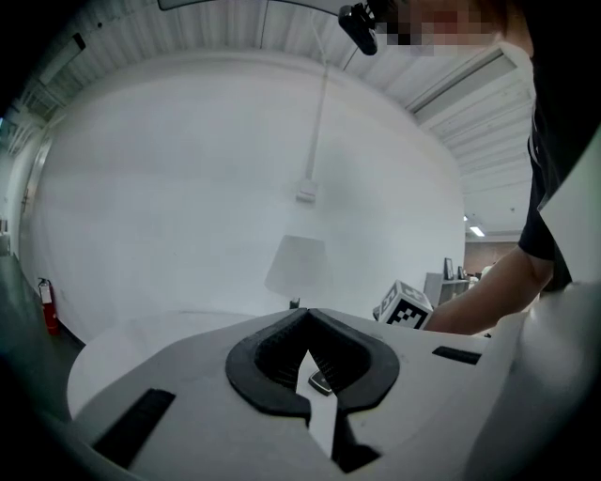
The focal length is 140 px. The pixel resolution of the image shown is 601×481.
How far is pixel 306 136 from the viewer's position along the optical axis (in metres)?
0.64

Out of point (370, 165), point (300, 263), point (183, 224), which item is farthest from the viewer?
point (370, 165)

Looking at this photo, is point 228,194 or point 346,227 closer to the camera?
point 228,194

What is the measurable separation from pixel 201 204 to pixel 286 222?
0.37 m

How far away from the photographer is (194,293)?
0.49 meters

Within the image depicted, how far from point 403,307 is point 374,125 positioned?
3.677 feet

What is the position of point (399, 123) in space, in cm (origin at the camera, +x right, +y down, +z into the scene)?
(80.0, -97.0, 85.6)

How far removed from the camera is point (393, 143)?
81.0 centimetres

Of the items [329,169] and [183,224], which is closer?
[183,224]

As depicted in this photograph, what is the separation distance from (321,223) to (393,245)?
1.588 ft

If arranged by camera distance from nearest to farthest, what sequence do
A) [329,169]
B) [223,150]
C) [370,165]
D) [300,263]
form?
1. [300,263]
2. [223,150]
3. [329,169]
4. [370,165]

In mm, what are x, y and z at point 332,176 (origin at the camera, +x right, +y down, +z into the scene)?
(145, -315, 667)

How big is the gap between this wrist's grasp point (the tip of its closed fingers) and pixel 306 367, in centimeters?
37.2

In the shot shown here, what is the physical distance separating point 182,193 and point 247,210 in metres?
0.30

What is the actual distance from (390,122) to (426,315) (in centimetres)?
131.5

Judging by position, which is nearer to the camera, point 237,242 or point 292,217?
point 237,242

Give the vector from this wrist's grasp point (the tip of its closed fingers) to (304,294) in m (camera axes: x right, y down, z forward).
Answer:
(-0.005, 0.098, 0.266)

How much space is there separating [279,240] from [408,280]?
876 millimetres

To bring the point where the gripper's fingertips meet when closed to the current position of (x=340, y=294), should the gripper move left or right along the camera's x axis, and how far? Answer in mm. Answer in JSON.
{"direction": "right", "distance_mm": 173}

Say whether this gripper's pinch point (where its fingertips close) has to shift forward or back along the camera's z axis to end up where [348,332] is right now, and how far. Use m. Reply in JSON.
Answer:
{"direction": "back", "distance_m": 0.041}

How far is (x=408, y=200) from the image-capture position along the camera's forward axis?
32.26 inches

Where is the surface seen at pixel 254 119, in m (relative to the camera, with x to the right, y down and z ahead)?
(-0.243, -0.598, 0.567)

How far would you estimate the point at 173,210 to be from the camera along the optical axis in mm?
473

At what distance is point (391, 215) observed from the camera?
0.77m

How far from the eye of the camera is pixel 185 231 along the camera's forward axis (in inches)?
19.26

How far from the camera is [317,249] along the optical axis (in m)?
0.43

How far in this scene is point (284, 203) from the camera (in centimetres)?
60.1
